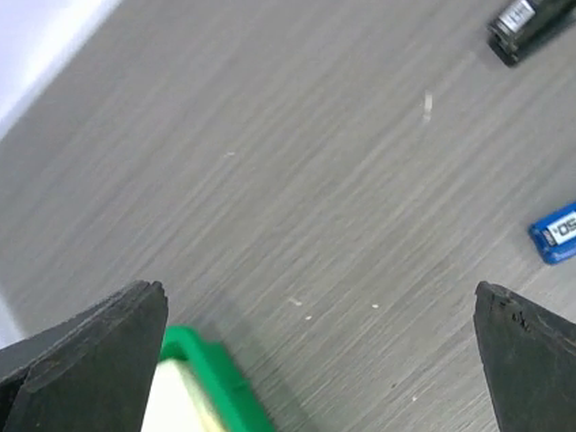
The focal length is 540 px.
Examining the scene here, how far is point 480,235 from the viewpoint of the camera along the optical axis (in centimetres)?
38.0

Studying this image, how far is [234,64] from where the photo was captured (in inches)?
19.53

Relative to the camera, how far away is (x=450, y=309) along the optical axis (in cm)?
38.0

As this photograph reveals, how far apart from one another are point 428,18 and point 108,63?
327mm

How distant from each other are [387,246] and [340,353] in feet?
0.298

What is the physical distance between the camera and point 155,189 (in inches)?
20.05

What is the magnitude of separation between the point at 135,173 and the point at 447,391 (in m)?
0.344

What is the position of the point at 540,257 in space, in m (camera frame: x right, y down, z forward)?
(0.177, 0.029, 0.360)

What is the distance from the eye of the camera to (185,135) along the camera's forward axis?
505mm

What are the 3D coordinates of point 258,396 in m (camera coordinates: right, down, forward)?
(-0.023, 0.146, 0.431)

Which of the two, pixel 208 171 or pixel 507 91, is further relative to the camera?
pixel 208 171

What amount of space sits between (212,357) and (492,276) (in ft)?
0.728

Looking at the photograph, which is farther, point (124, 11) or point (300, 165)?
point (124, 11)

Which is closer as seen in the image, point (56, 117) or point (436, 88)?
point (436, 88)

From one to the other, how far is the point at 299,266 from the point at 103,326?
0.328m

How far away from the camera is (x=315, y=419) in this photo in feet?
1.338

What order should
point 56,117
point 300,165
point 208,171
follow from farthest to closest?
point 56,117
point 208,171
point 300,165

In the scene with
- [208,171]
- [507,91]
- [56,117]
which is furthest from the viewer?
[56,117]

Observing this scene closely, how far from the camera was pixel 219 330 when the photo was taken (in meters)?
0.456

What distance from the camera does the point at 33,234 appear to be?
565 millimetres

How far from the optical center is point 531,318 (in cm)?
10.6

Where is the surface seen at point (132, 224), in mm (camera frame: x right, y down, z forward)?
(-145, 9, 513)

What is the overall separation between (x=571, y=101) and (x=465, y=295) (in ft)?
0.522
